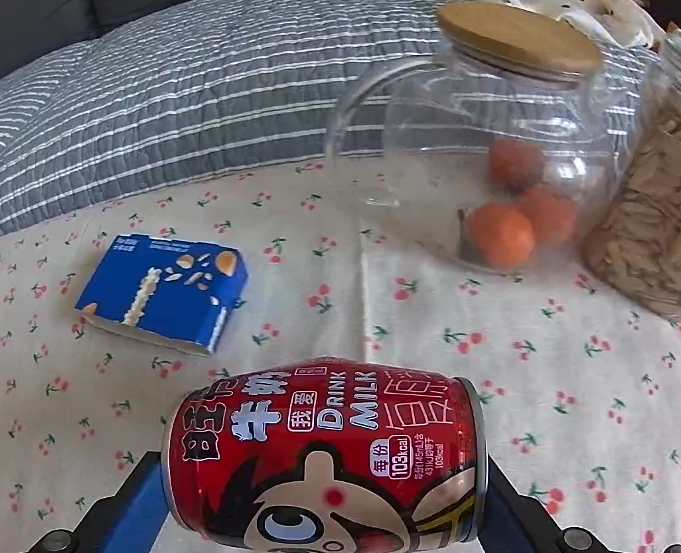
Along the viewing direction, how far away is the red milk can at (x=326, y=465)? 8.6 centimetres
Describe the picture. A gripper holds a red milk can over a cherry-print cloth, with a blue box, a glass pitcher containing orange fruits and a jar of brown pieces beyond it.
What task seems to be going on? Gripping a red milk can
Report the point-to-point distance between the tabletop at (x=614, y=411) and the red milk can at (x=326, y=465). 16.4 centimetres
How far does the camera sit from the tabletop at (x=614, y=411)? 16.4 centimetres
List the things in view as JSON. ["red milk can", "blue box", "glass pitcher with wooden lid", "orange fruits", "glass jar with brown contents", "cherry-print cloth", "striped fabric", "gripper"]
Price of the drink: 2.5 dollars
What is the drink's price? The drink's price is 2.5 dollars.
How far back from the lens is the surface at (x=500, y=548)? 7.2 centimetres
